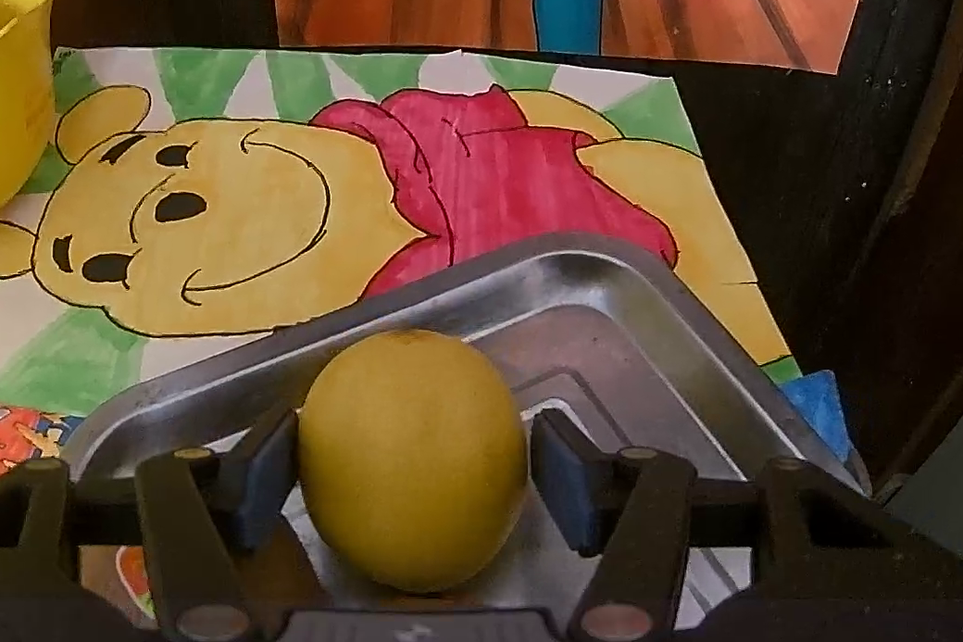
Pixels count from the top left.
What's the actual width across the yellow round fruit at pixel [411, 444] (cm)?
The yellow round fruit at pixel [411, 444]: about 4.5 centimetres.

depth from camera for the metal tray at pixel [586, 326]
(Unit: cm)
21.5 centimetres.

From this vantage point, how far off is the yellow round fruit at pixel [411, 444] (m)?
Roughly 0.120 metres from the viewpoint.

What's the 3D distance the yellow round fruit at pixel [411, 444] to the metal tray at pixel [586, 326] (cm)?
Close to 11.1 centimetres.

